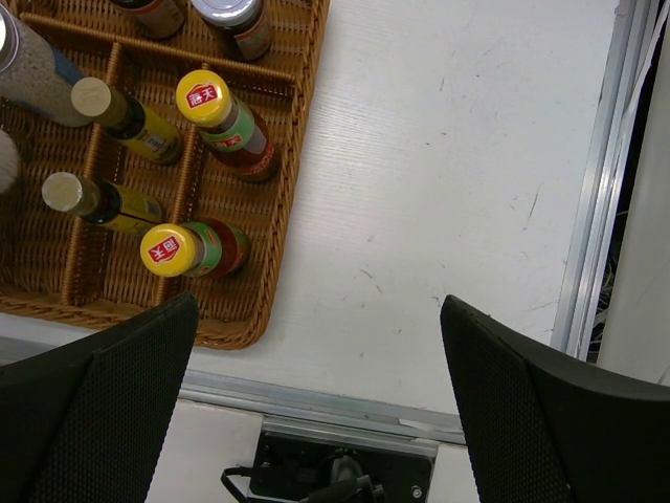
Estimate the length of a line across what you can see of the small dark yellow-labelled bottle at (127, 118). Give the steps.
True span ≈ 3.4 cm
Edges: (115, 137), (139, 102)
Span in pixels = √((139 - 115)² + (137 - 102)²) = 42 px
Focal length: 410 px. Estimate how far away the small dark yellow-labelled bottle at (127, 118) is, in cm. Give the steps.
Distance from the camera = focal length · true span / span in pixels = 410 · 3.4 / 42 = 33.2 cm
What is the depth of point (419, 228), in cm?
46.3
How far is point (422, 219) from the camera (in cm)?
46.3
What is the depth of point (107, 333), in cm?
10.3
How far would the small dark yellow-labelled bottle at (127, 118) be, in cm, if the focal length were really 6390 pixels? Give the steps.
Distance from the camera = focal length · true span / span in pixels = 6390 · 3.4 / 42 = 517.3 cm
